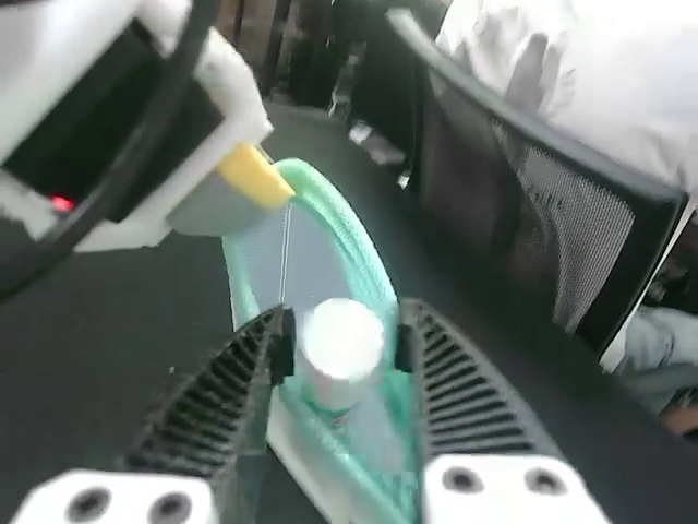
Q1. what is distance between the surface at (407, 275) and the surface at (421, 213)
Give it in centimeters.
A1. 13.6 cm.

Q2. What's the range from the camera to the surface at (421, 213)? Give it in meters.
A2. 0.602 m.

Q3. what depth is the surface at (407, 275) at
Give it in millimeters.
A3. 491 mm.

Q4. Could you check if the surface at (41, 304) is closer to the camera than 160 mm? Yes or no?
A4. No.

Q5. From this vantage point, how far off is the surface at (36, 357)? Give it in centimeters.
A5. 30.5 cm.

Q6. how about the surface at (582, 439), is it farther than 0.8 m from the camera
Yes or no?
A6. No.

